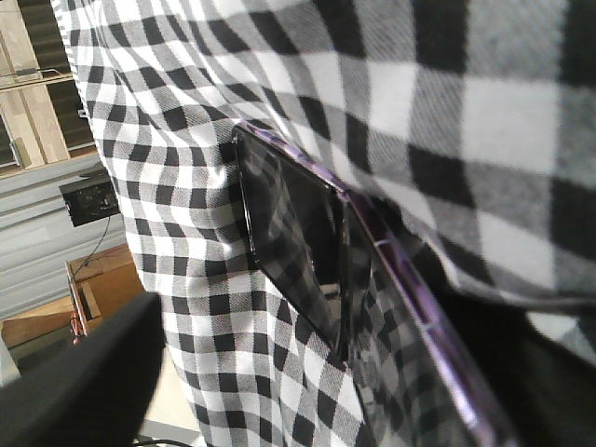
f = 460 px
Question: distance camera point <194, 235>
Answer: 22.4 cm

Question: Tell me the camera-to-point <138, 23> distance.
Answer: 17.6 cm

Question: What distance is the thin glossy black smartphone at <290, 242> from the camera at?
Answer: 17.2 cm

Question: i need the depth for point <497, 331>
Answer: 9.5 cm

